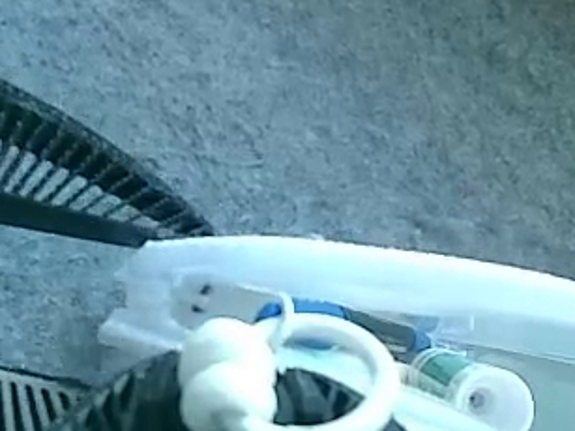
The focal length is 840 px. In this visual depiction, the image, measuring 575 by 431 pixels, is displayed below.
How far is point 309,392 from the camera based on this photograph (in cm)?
11.4

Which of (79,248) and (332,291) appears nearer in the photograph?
(332,291)

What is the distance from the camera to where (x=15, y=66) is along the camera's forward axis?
1.088 ft

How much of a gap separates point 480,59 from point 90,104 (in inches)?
7.13

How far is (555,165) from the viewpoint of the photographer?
0.385 metres

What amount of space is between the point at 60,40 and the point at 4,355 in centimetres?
12.8

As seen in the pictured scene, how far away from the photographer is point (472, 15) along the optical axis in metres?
0.404

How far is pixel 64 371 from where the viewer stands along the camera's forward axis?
0.975 ft

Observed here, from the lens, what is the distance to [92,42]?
34.4 centimetres

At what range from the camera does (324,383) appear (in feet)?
0.380

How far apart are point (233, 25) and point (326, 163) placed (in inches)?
2.89

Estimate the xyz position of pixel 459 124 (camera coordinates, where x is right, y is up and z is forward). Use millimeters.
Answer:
(77, 41, 380)

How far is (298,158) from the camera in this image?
0.351 meters

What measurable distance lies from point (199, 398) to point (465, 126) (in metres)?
0.294

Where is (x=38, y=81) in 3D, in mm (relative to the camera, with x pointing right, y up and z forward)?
(-98, 52, 332)

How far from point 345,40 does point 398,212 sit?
8.4 cm

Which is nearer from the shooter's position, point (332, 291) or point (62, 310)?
point (332, 291)

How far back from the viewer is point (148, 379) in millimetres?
117

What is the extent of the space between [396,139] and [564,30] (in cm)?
11.6

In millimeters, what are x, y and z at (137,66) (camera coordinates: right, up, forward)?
(-61, 61, 346)
